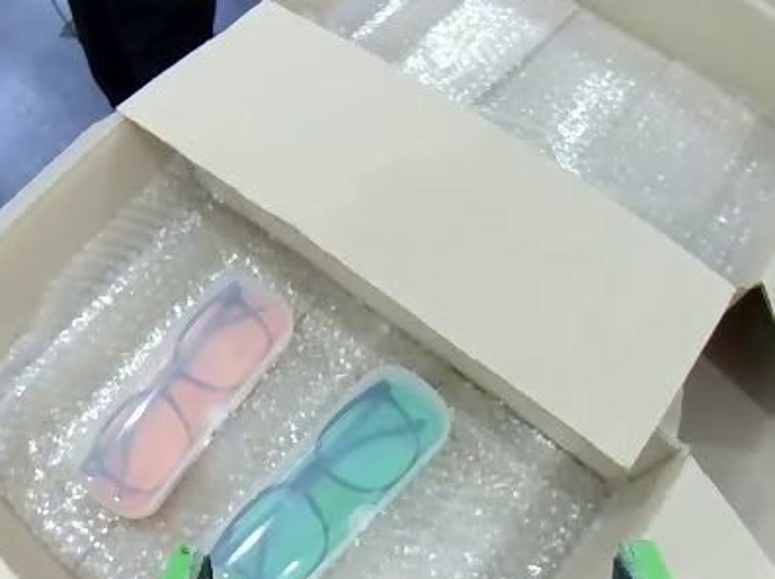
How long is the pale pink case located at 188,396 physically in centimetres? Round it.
17 centimetres
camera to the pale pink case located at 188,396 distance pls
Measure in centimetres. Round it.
43 centimetres
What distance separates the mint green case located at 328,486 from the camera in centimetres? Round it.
38 centimetres
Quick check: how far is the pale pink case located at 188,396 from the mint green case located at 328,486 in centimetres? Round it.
12 centimetres
